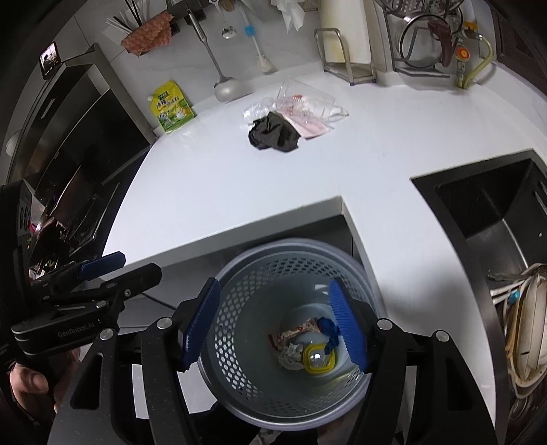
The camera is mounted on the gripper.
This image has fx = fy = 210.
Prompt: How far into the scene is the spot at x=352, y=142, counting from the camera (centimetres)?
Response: 28.4 cm.

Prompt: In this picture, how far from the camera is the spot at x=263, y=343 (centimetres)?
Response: 41.6 cm.

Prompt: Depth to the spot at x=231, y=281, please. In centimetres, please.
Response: 31.8 cm.

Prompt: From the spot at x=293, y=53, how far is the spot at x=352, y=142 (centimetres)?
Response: 50.3 cm.

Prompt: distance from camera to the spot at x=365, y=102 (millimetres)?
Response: 349 mm.

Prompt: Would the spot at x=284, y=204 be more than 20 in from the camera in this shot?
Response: No.

